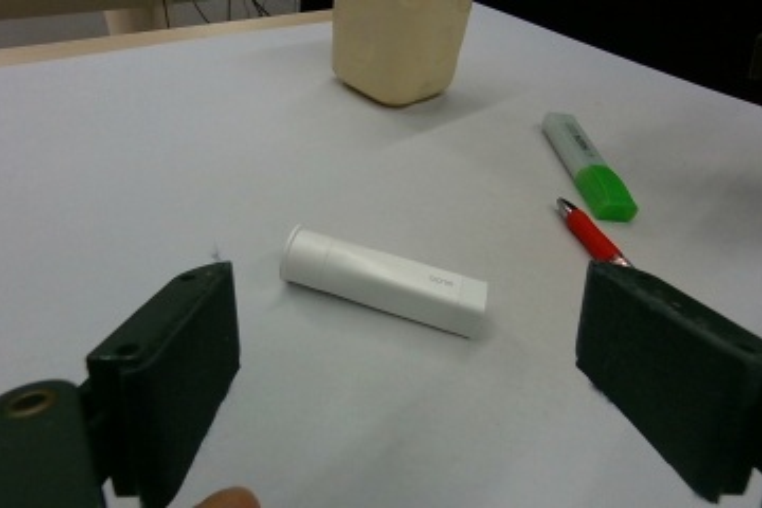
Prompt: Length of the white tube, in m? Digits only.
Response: 0.09

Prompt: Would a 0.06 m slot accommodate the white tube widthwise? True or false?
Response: True

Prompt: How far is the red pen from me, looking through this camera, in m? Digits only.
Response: 0.25

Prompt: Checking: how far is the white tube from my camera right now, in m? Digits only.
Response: 0.19

